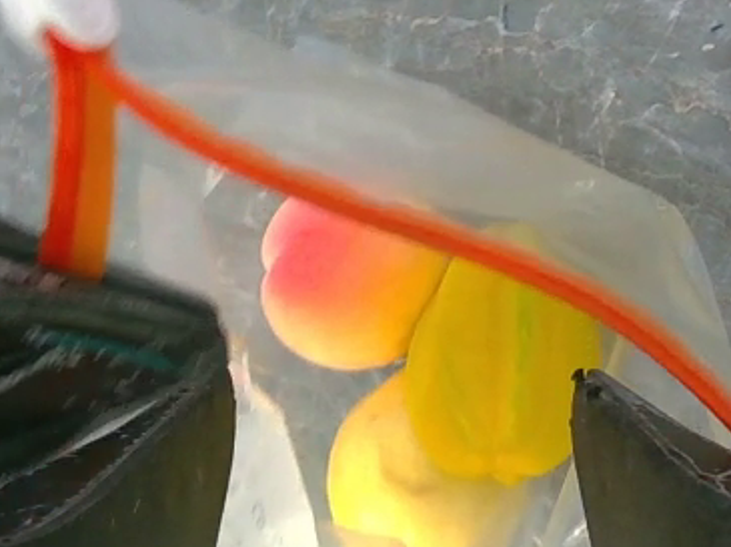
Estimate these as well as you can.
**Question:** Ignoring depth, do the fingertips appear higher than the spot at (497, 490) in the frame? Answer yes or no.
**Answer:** Yes.

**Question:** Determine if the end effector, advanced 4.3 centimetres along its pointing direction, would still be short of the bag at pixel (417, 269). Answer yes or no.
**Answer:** Yes.

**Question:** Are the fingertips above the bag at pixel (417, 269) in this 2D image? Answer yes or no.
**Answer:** No.

